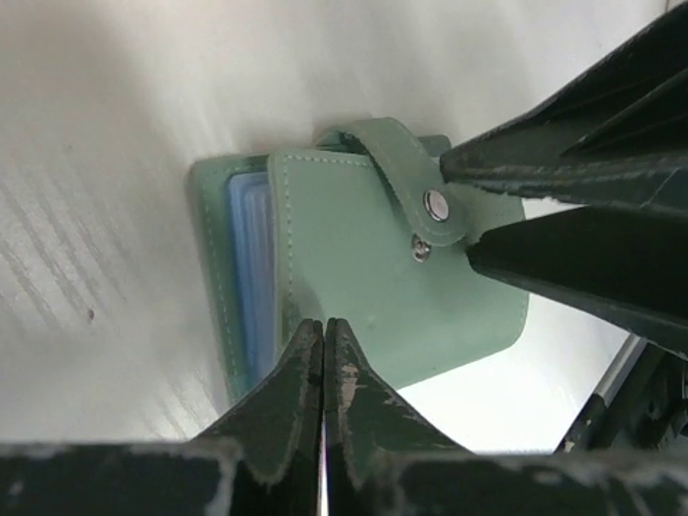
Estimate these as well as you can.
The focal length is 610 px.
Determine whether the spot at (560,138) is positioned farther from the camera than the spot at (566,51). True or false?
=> False.
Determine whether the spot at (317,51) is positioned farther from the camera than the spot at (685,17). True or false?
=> True.
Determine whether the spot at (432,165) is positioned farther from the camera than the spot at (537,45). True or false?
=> False.
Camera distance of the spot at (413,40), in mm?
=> 214
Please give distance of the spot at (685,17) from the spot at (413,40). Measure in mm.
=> 91
